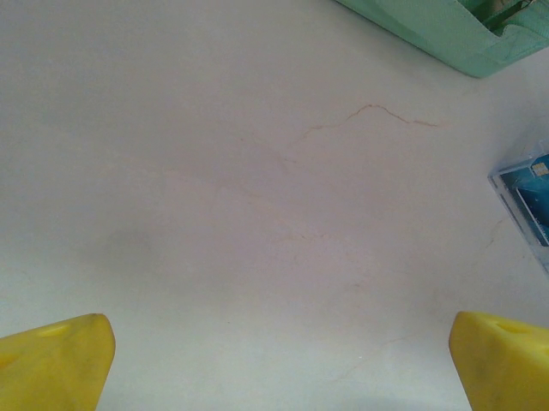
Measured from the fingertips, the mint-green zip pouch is 24.3cm away.
